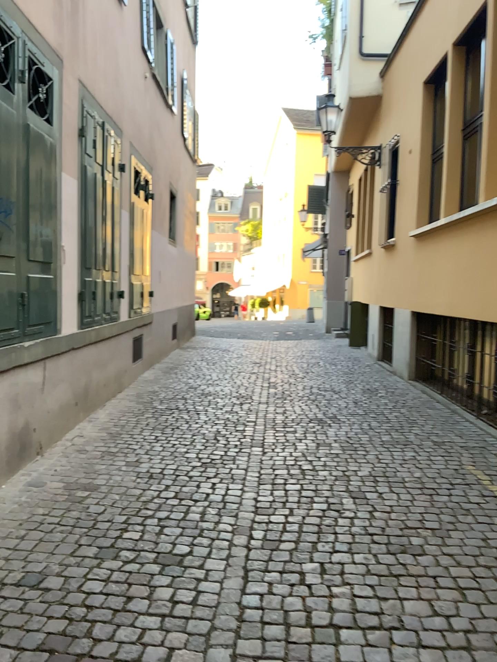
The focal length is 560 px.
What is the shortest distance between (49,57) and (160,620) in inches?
156

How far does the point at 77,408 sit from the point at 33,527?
1971mm

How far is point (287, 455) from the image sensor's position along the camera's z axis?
14.1ft

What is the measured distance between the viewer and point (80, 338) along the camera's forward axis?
495cm

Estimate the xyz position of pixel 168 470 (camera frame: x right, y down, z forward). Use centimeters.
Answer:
(-56, 104, 391)

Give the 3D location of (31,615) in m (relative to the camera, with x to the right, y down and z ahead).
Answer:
(-0.85, 1.15, 2.18)

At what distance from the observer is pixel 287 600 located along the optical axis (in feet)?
7.69

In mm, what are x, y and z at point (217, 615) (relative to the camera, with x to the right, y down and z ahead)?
(-121, 1179, 2242)

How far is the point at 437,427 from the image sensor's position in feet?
16.3

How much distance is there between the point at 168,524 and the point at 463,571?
1522 mm

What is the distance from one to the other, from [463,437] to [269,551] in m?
2.57

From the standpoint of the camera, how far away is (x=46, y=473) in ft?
12.4

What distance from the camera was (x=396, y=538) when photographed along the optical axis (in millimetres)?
2912

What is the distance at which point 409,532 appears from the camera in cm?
297

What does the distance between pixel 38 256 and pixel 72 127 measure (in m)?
1.43

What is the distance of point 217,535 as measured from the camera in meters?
2.96

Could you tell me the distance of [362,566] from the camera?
2.62m

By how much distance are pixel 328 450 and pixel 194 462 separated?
1080 mm
